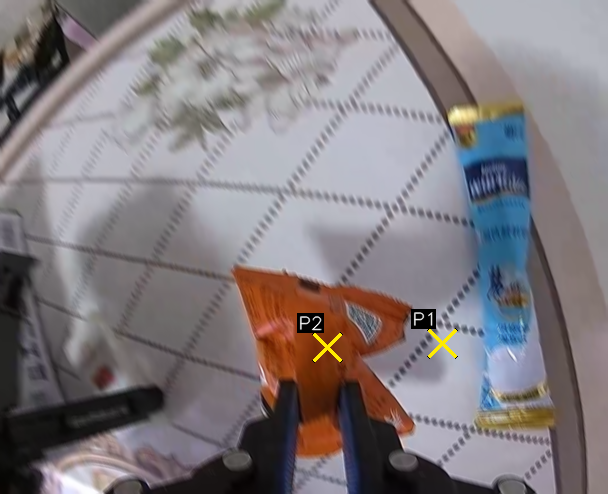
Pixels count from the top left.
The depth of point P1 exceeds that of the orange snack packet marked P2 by 69 millimeters.
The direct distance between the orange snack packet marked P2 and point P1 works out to 101 millimeters.
